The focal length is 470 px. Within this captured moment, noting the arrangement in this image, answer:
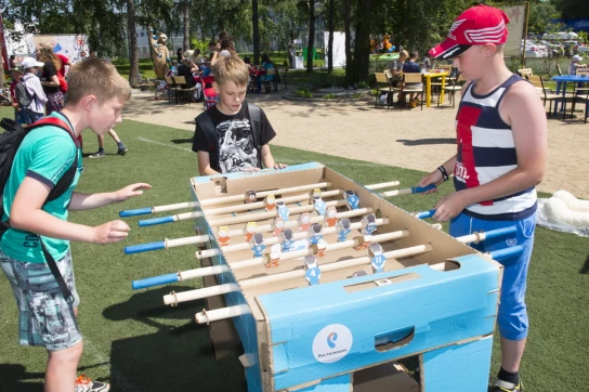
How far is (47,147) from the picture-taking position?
1.95m

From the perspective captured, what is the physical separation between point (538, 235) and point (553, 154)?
437 cm

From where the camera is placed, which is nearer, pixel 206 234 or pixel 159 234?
pixel 206 234

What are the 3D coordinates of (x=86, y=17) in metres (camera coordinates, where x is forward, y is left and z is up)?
(31.63, 14.18, 12.11)

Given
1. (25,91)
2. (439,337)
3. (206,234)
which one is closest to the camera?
(439,337)

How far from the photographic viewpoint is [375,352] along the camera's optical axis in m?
1.72

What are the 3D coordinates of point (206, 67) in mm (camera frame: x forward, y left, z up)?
(11818, 2237, 3250)

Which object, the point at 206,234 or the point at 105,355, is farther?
the point at 105,355

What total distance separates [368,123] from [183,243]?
10.7 m

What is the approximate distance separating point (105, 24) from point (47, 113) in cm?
2609

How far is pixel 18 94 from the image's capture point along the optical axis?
867 centimetres

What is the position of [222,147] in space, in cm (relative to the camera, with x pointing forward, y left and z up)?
(364, 56, 38)

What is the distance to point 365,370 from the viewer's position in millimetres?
2749

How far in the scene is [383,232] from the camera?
2723 millimetres

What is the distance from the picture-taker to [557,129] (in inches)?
429

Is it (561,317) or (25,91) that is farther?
(25,91)

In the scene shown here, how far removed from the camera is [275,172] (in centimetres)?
340

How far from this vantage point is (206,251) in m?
2.37

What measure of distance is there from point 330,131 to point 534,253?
25.1 ft

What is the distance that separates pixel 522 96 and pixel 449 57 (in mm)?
384

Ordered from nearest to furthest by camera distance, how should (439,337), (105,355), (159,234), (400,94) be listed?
(439,337), (105,355), (159,234), (400,94)

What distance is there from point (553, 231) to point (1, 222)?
201 inches

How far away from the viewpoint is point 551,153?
8.71 m
